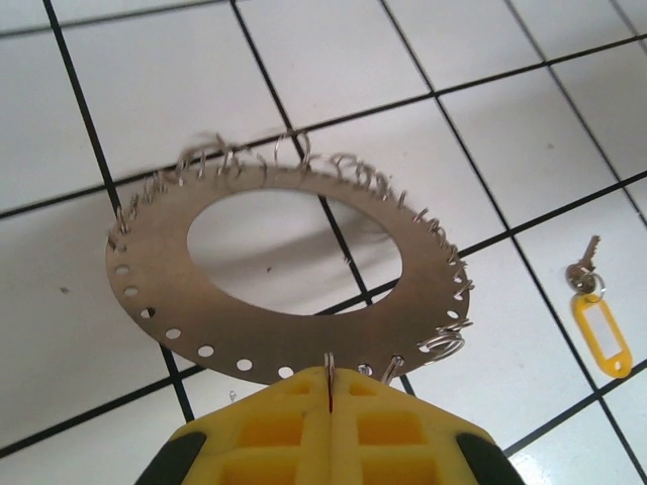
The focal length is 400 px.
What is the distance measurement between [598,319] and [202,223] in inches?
9.06

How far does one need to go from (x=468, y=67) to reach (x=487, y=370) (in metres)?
0.20

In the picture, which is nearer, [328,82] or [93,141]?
[93,141]

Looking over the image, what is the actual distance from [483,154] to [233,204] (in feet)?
0.52

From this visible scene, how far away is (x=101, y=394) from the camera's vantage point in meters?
0.17

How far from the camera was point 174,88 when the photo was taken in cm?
22.2

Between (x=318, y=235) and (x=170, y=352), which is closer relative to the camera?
(x=170, y=352)

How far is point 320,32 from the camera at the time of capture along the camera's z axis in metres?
0.25

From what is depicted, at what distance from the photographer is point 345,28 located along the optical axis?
0.26m

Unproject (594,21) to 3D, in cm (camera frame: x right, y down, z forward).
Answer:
(21.4, -17.4, 31.0)

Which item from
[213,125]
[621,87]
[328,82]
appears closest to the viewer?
[213,125]

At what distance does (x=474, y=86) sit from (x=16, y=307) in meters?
0.29

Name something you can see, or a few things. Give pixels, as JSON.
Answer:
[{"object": "keyring", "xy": [272, 333]}]

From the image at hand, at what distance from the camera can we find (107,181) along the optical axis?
20.0 cm

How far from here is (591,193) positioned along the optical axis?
0.26 meters

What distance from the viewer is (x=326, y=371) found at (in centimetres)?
8.7

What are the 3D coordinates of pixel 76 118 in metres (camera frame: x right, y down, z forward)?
(-0.127, -0.065, 0.206)

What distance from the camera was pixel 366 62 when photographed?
0.832 ft
